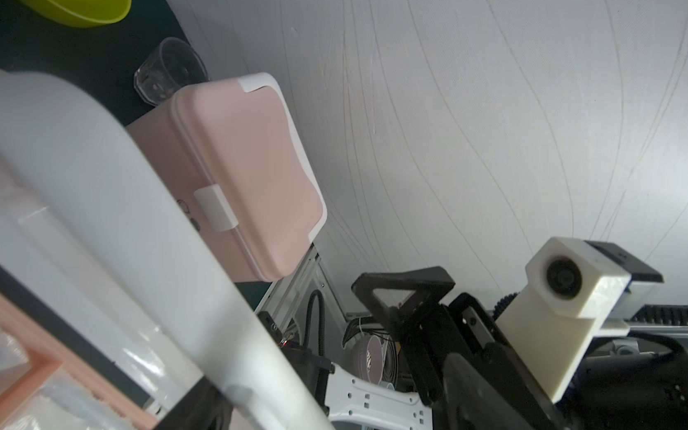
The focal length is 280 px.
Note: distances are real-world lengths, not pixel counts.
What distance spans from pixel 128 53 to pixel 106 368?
34.6cm

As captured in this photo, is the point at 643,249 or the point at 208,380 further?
the point at 643,249

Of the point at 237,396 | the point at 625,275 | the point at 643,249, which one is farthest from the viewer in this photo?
the point at 643,249

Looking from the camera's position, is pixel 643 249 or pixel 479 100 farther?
pixel 643 249

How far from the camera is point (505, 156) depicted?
0.428 meters

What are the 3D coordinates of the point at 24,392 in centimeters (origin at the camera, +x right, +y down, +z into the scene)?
(-17.8, 9.3, 14.9)

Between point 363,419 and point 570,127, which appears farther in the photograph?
point 570,127

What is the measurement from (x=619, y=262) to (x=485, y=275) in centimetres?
43.7

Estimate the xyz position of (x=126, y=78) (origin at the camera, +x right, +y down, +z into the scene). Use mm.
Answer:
(-270, -158, 339)

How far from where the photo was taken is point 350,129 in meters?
0.480

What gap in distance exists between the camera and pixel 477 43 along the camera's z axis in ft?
1.211

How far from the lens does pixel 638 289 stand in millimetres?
138

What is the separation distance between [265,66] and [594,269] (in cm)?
48.9

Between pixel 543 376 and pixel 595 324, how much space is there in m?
0.042

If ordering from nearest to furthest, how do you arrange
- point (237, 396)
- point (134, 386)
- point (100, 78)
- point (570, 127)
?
1. point (237, 396)
2. point (134, 386)
3. point (100, 78)
4. point (570, 127)

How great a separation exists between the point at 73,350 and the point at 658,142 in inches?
25.30

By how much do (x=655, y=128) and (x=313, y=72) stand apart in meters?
0.467

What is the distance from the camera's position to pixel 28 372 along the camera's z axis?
157 mm

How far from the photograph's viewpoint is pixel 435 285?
0.196 meters

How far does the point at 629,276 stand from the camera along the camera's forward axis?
0.135 m

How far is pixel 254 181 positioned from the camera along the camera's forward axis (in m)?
0.290

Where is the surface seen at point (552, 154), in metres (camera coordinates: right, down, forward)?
(0.301, -0.082, 0.409)

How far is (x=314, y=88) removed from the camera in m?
0.461
